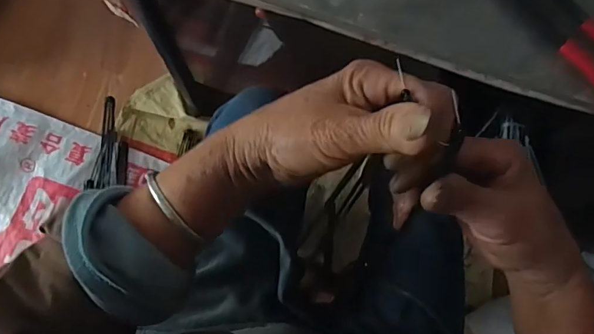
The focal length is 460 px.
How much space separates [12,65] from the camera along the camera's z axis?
1.12 metres

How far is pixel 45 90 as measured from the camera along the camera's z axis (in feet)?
3.67

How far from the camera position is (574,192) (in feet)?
3.44

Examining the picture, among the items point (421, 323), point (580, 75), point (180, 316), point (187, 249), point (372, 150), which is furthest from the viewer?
point (421, 323)

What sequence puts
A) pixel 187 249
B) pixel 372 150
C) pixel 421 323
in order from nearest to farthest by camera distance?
pixel 372 150 → pixel 187 249 → pixel 421 323

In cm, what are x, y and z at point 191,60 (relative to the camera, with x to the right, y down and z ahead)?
(-24.7, -25.0, 110.8)

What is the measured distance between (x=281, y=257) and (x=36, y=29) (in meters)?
0.97

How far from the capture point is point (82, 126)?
43.13 inches

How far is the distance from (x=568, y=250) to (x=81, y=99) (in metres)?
1.09

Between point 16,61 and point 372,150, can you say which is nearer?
point 372,150

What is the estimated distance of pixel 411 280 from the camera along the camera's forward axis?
1.812ft

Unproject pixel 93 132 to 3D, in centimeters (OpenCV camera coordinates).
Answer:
(-47.0, -7.9, 109.4)

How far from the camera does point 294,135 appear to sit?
0.25 meters

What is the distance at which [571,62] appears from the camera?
14.09 inches

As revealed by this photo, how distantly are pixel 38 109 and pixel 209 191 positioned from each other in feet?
3.29

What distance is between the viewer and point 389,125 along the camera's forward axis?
8.84 inches

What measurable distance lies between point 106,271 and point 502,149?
238 mm

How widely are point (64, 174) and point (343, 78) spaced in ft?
3.28

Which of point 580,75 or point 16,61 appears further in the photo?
point 16,61

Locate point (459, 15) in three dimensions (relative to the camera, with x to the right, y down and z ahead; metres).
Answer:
(0.127, -0.117, 0.359)

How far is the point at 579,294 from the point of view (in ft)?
0.93

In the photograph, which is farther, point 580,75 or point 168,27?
point 168,27

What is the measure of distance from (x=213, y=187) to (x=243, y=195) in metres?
0.02
